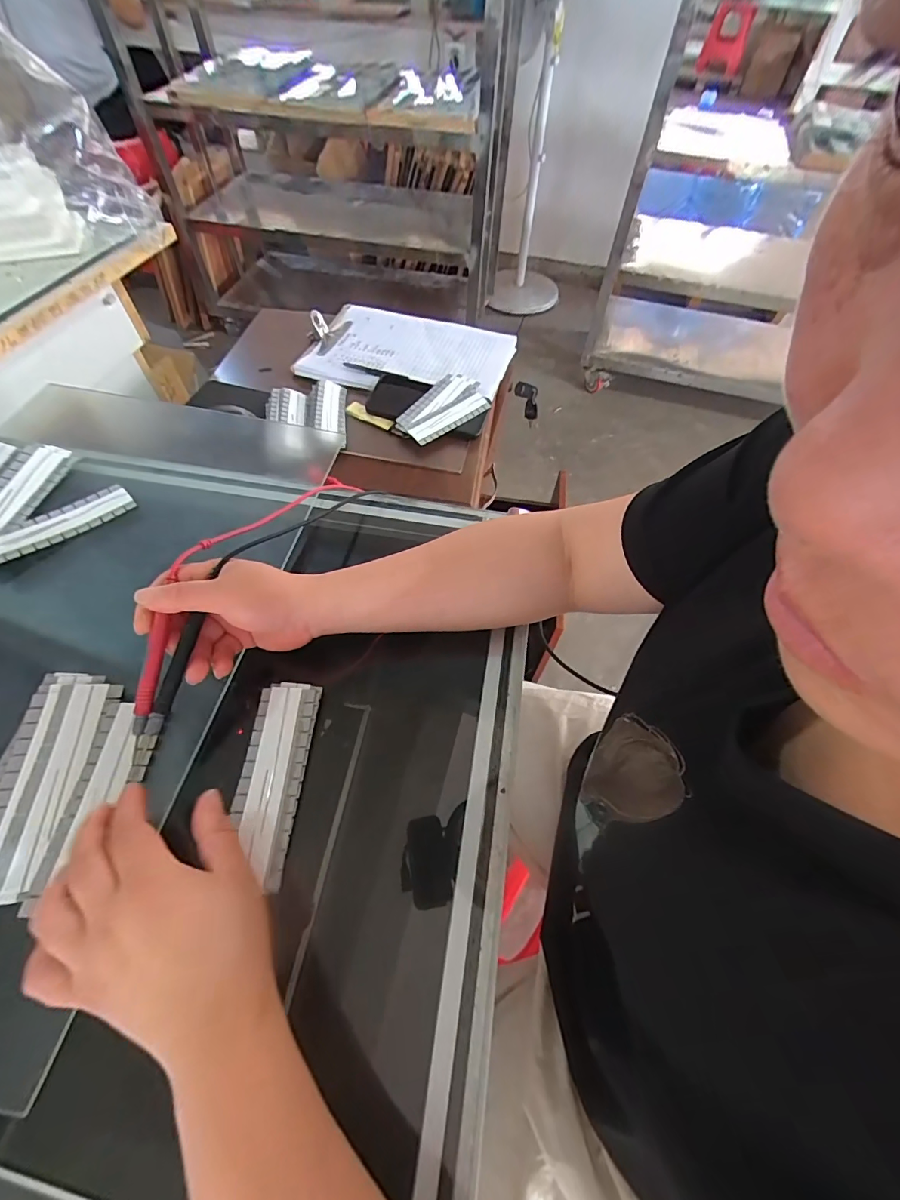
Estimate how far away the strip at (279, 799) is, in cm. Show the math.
Opposite edges: (307, 684), (262, 890)
Actual size ≈ 14.2 cm
Size in the image = √((307 − 262)² + (890 − 684)²) = 211 px
Focal length ≈ 450 px
Distance from the camera = focal length × actual size ÷ size in the image = 450 × 14.2 ÷ 211 = 30.3 cm
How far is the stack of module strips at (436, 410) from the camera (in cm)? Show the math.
Opposite edges: (399, 434), (478, 381)
Actual size ≈ 13.1 cm
Size in the image = √((478 − 399)² + (434 − 381)²) = 95 px
Distance from the camera = focal length × actual size ÷ size in the image = 450 × 13.1 ÷ 95 = 62.1 cm
